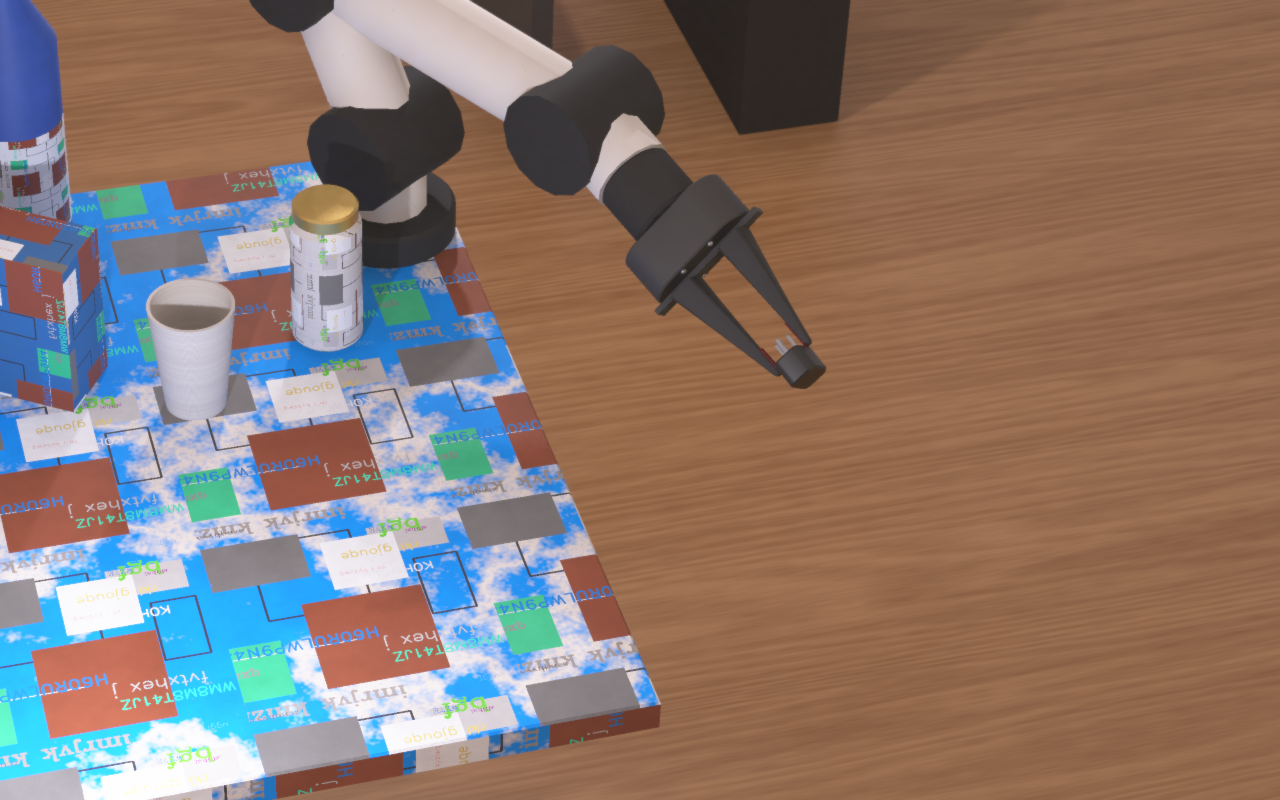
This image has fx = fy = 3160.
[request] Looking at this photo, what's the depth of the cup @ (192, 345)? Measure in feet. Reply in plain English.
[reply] From the look of it, the cup @ (192, 345) is 9 feet from the camera.
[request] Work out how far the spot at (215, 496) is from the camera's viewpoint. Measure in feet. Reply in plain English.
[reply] The distance between the lens and the spot at (215, 496) is 9 feet.
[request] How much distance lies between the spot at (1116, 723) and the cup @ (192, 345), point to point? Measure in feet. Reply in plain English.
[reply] The spot at (1116, 723) and the cup @ (192, 345) sit about 5 feet from each other.
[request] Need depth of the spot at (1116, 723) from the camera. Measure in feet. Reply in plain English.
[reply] Seen from the camera, the spot at (1116, 723) lies at a depth of 13 feet.
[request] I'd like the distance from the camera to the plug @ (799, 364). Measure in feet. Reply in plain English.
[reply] From the viewpoint of this photo, the plug @ (799, 364) is 9 feet away.
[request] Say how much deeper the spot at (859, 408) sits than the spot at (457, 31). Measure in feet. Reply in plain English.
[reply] The depth gap between the spot at (457, 31) and the farther spot at (859, 408) is 5 feet.
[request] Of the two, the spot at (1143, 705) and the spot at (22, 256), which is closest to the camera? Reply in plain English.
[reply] Of the spot at (1143, 705) and the spot at (22, 256), the one in front from the camera's view is the spot at (22, 256).
